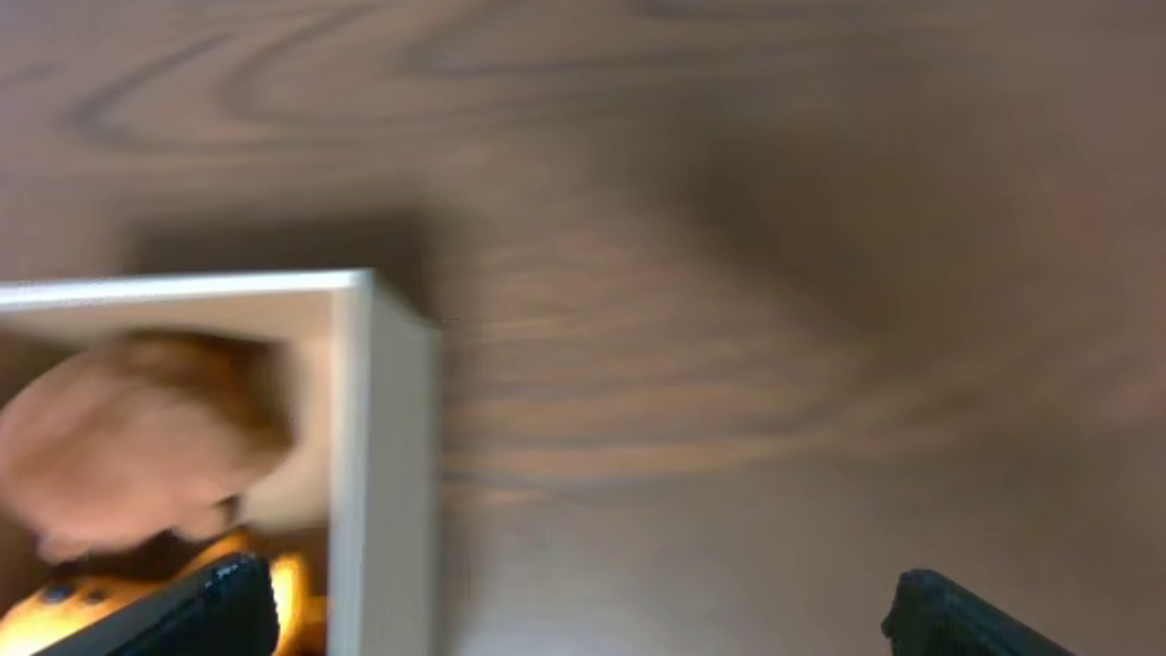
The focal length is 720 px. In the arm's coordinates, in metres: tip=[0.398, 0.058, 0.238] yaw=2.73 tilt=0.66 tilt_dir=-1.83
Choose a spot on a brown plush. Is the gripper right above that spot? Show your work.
Brown plush: at (138, 436)
Spot straight below the gripper: (637, 550)
Error right in the picture: about -0.200 m
Error up in the picture: about 0.044 m
Picture right, in the arm's axes = (cos(yaw), sin(yaw)) = (cos(2.73), sin(2.73)) = (-0.916, 0.400)
Picture up, in the arm's axes = (-sin(yaw), cos(yaw)) = (-0.400, -0.916)
Move = error right * picture right + error up * picture up = -0.200 * (-0.916, 0.400) + 0.044 * (-0.400, -0.916) = (0.166, -0.120) m
Target = tip + move = (0.398, 0.058) + (0.166, -0.120) = (0.564, -0.062) m
Distance to move = sqrt(0.166^2 + (-0.120)^2) = 0.205 m
Lined up (within 0.02 m)? 0.205 >= 0.02, so no
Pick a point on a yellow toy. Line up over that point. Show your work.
Yellow toy: at (69, 604)
Spot straight below the gripper: (637, 550)
Error right in the picture: about -0.228 m
Error up in the picture: about -0.023 m
Picture right, in the arm's axes = (cos(yaw), sin(yaw)) = (cos(2.73), sin(2.73)) = (-0.916, 0.400)
Picture up, in the arm's axes = (-sin(yaw), cos(yaw)) = (-0.400, -0.916)
Move = error right * picture right + error up * picture up = -0.228 * (-0.916, 0.400) + (-0.023) * (-0.400, -0.916) = (0.218, -0.070) m
Target = tip + move = (0.398, 0.058) + (0.218, -0.070) = (0.616, -0.012) m
Distance to move = sqrt(0.218^2 + (-0.070)^2) = 0.229 m
Lined up before moving (within 0.02 m)? 0.229 >= 0.02, so no
